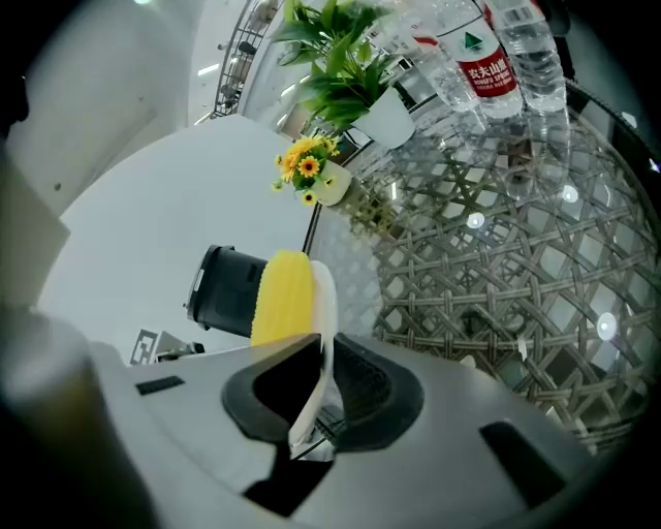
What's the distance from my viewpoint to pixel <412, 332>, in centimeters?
15.0 cm
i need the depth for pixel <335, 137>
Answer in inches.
12.6 in
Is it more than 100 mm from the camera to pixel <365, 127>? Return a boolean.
true
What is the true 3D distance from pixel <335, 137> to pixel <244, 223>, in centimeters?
170.9 cm
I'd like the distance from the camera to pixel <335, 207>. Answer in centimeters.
40.8 cm
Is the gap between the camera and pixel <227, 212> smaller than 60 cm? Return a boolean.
false
